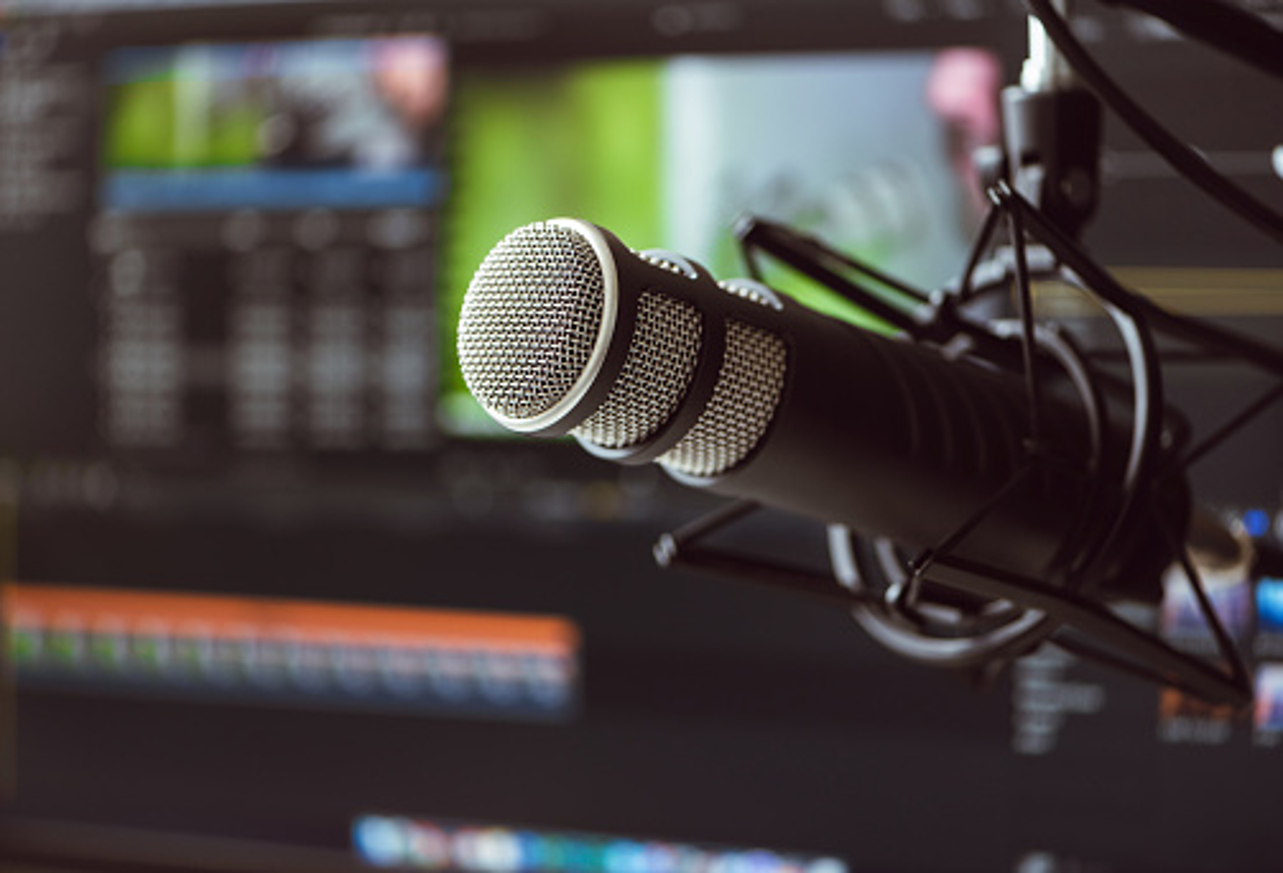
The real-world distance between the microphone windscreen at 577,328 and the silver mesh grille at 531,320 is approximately 0.5 in.
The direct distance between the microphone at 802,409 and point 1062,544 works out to 3.5 in.
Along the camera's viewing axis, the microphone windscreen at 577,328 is 20.4 in out.
